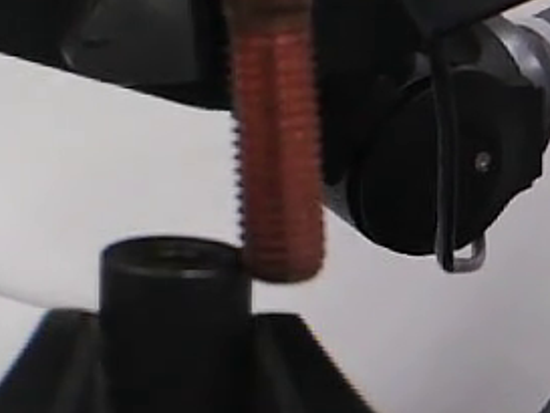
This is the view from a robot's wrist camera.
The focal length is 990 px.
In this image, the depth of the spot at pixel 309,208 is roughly 10.9cm.
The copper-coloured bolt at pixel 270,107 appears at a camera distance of 10.4cm.
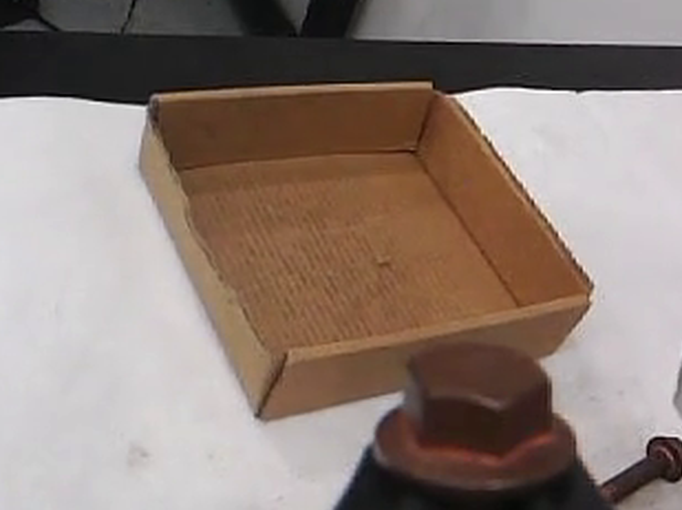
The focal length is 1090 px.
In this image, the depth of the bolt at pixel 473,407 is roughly 10.1cm.
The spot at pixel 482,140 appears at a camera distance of 54.2cm.
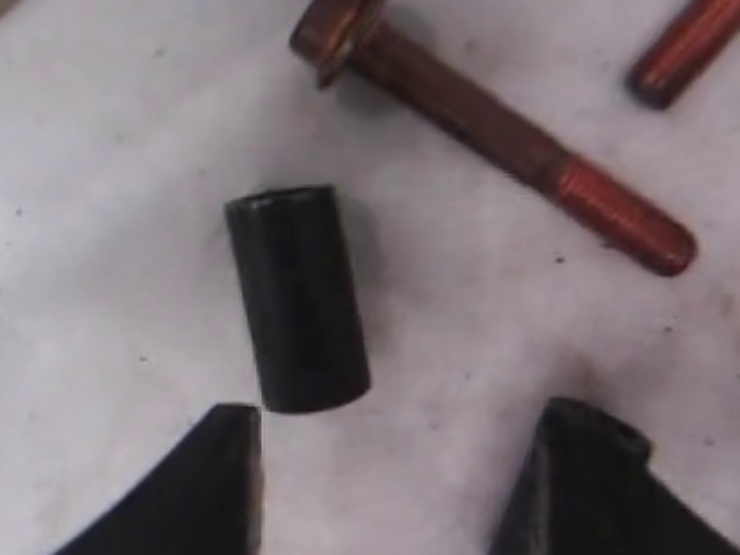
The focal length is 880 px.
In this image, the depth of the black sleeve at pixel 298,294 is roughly 13.7cm.
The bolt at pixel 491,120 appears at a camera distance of 14.1cm.
